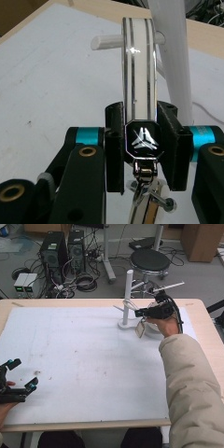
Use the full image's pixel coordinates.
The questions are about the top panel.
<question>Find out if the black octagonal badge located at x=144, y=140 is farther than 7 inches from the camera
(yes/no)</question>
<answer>no</answer>
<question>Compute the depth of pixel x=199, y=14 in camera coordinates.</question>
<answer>around 50.2 inches</answer>
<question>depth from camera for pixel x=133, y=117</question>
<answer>around 3.7 inches</answer>
